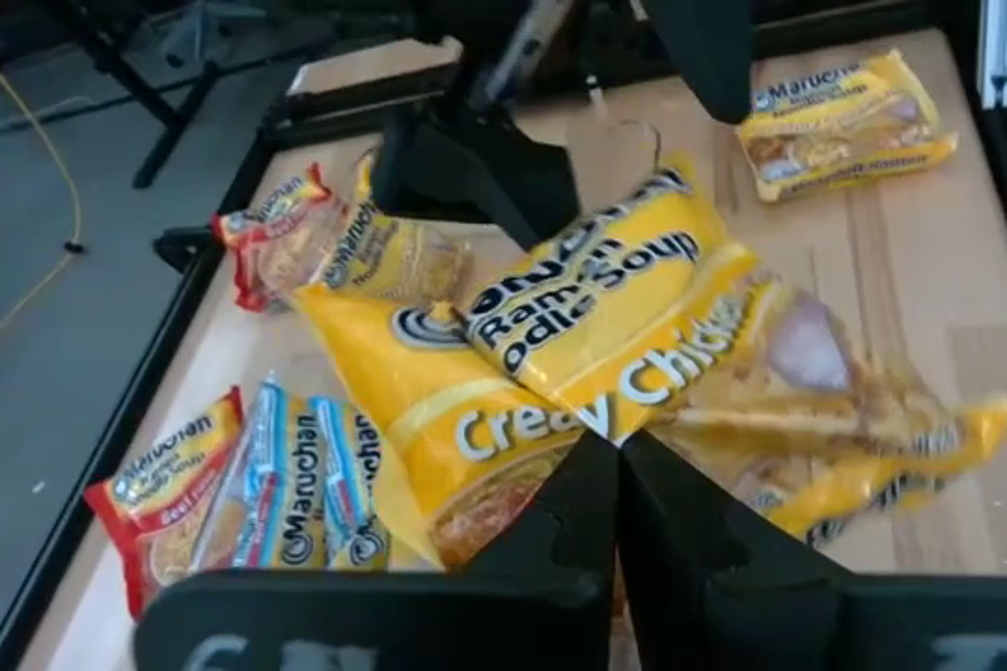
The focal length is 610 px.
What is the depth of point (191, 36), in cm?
327.7
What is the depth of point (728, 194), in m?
0.487
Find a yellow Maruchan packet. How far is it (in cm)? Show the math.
Position in the image: (840, 129)
Endpoints: (748, 154), (931, 102)
Size in pixels = √((931 - 748)² + (154 - 102)²) = 190 px
Real size ≈ 13.2 cm
Depth = focal length × real size / size in pixels = 610 × 13.2 / 190 = 42.4 cm
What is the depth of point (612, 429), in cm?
11.0
